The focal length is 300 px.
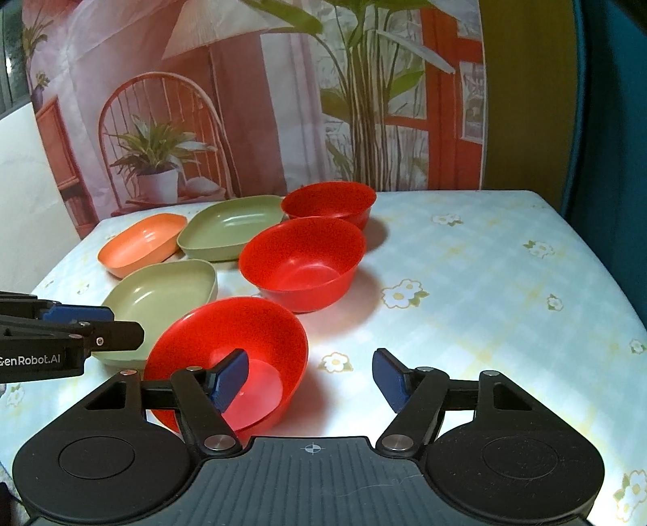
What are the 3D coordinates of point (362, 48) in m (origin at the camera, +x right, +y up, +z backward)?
(0.089, 0.393, -0.390)

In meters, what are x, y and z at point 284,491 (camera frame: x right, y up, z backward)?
(-0.004, -0.037, -0.044)

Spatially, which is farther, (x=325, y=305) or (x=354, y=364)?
(x=325, y=305)

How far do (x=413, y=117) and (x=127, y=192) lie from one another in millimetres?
732

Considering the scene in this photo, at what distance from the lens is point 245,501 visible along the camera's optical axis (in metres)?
0.041

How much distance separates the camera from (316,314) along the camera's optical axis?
0.279 m

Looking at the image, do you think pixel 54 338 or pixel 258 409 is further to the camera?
pixel 258 409

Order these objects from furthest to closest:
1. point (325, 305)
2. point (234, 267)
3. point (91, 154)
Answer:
point (91, 154)
point (234, 267)
point (325, 305)

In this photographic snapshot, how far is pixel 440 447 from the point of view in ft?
0.172

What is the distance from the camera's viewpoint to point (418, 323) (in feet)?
0.821

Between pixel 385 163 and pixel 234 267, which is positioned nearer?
pixel 234 267

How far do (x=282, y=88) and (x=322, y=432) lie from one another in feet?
1.780

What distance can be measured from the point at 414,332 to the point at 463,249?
149 mm

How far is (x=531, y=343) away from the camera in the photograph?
0.671 feet

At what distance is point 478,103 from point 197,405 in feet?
1.877

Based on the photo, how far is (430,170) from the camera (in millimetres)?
498

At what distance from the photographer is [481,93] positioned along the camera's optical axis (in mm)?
382

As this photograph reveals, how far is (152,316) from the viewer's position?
30.1cm

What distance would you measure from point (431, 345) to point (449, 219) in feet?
0.746

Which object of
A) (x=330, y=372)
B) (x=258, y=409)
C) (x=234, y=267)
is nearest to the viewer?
(x=258, y=409)

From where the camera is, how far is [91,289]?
0.380m

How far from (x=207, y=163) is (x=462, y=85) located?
0.540 m

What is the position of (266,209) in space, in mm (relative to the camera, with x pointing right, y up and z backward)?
(-64, 110, -444)
